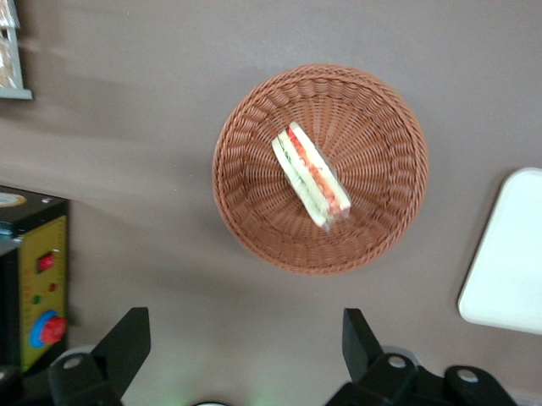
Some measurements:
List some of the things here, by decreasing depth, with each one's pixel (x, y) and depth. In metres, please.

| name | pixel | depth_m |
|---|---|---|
| white plastic tray | [502, 288] | 0.543 |
| brown wicker basket | [375, 144] | 0.472 |
| black and yellow control box | [34, 226] | 0.453 |
| wrapped sandwich | [324, 199] | 0.389 |

